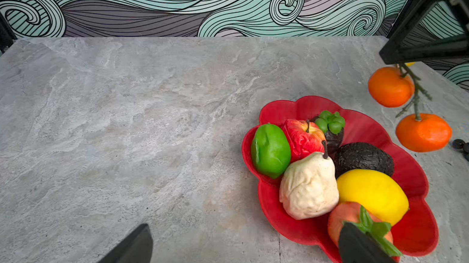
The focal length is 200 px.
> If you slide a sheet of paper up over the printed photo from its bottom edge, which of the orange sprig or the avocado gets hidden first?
the avocado
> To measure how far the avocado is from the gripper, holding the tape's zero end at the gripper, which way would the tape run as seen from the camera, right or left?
right
